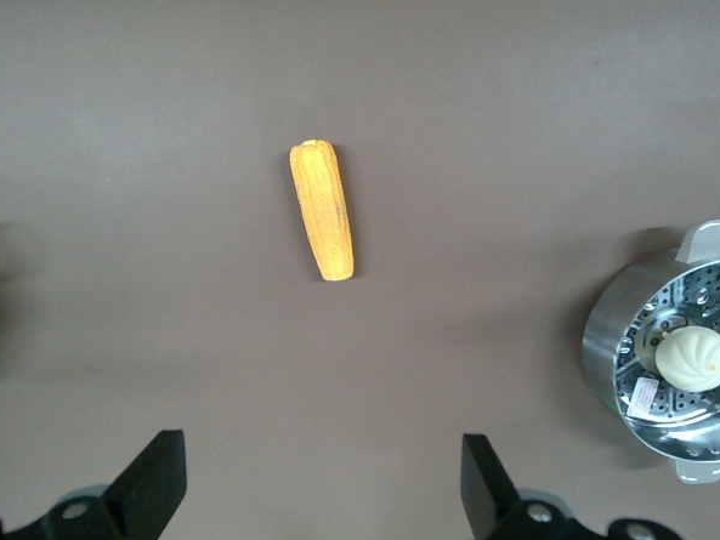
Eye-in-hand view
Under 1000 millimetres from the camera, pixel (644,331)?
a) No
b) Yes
b) Yes
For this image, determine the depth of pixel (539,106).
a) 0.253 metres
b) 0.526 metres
b) 0.526 metres
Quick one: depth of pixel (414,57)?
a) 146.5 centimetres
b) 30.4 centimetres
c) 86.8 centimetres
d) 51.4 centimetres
d) 51.4 centimetres
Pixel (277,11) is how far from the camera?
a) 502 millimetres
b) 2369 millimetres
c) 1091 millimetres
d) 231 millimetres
a) 502 millimetres
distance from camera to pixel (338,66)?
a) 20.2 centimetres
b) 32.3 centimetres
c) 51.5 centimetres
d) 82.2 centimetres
c) 51.5 centimetres
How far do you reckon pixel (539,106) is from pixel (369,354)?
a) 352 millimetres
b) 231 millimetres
a) 352 millimetres
